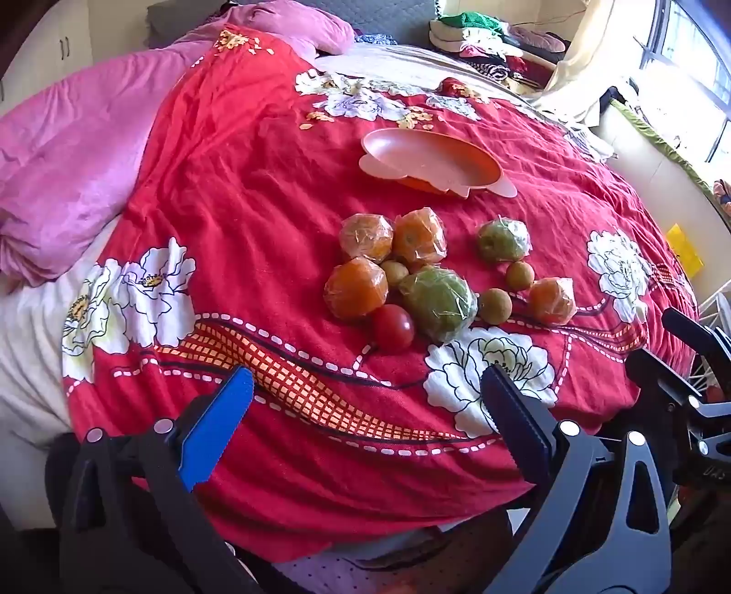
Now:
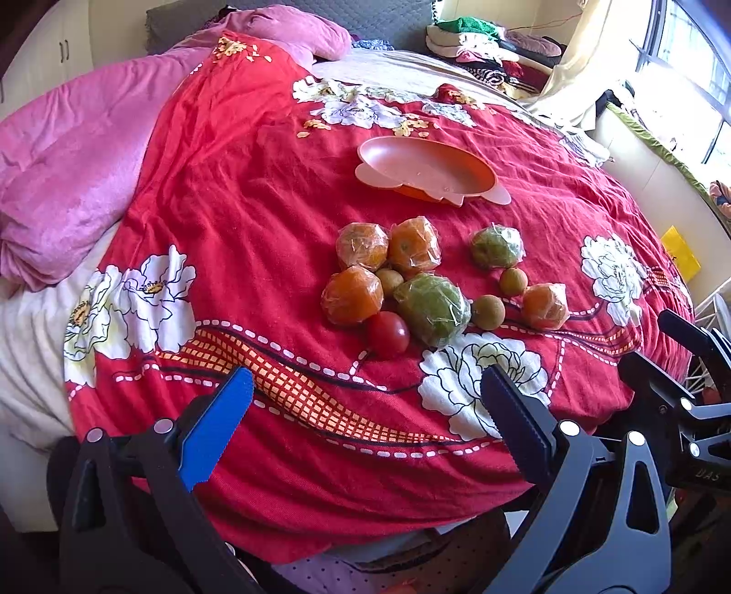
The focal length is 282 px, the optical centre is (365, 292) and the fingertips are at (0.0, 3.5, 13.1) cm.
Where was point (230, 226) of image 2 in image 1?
[231, 218]
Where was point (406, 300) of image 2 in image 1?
[412, 293]
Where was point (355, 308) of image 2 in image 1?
[359, 301]
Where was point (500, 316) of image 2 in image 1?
[508, 310]
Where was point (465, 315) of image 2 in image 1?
[472, 309]
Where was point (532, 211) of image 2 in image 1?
[538, 204]
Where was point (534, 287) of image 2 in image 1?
[541, 281]
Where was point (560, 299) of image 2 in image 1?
[568, 294]
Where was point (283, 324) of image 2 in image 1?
[284, 317]
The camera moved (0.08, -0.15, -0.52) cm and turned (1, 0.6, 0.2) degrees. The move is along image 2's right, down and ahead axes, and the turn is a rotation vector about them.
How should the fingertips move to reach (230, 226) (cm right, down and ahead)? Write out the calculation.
In image 1: (231, 218)
Lens distortion: too large to triangulate
Depth: about 21.5 cm
Right of the camera: about -11.4 cm
Down from the camera: about -5.6 cm
From the fingertips = (right, down, depth) - fingertips = (-11.4, -5.6, 21.5) - (0.0, 3.5, 13.1) = (-11.4, -9.1, 8.4) cm
Between the fingers? no
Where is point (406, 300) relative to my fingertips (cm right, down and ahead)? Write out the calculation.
In image 1: (412, 293)
Lens distortion: small
Corrected for the turn = (412, 293) rotated by (-1, -0.6, -0.2) degrees = (409, 298)
Shift in x = 409 - 406 = 3 px, too small to triangulate
Depth: about 18.5 cm
Right of the camera = (x - centre x) * depth / focal length = (406 - 365) * 18.5 / 282 = 2.7 cm
Down from the camera = (y - centre y) * depth / focal length = (300 - 292) * 18.5 / 282 = 0.5 cm
From the fingertips = (right, down, depth) - fingertips = (2.7, 0.5, 18.5) - (0.0, 3.5, 13.1) = (2.7, -3.0, 5.4) cm
Between the fingers? no
